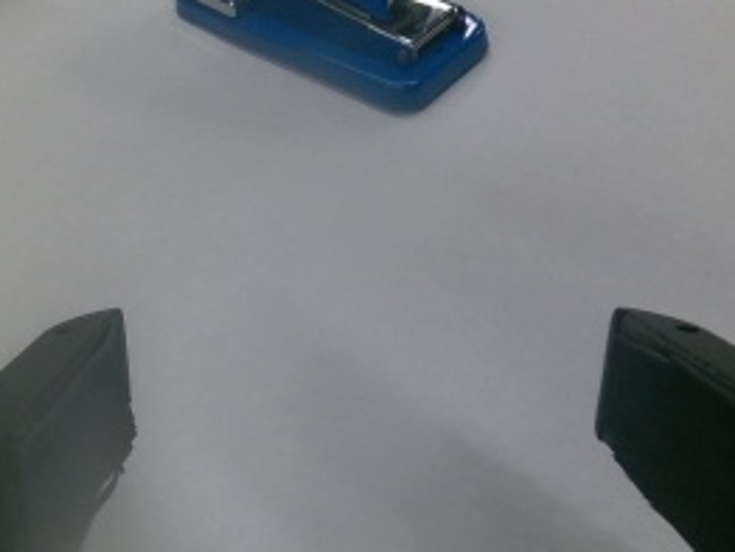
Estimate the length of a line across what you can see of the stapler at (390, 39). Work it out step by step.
True size ≈ 9.7 cm
Opposite edges: (231, 39), (486, 39)
Size in the image = 486 - 231 = 255 px
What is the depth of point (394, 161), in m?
0.195
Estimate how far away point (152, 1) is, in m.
0.274
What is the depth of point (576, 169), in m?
0.181
